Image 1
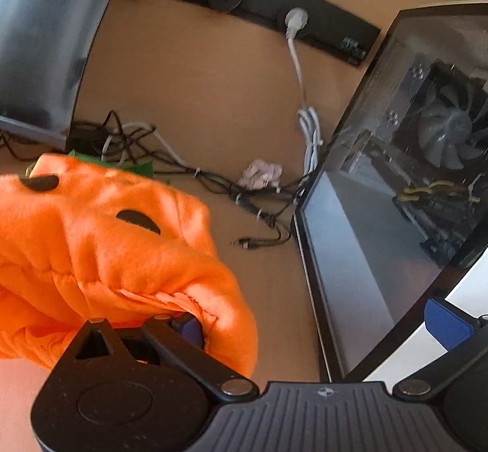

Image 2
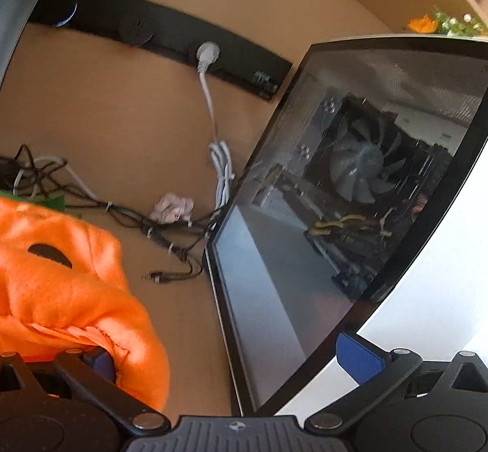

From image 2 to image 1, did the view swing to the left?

yes

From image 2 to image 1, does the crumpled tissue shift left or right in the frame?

right

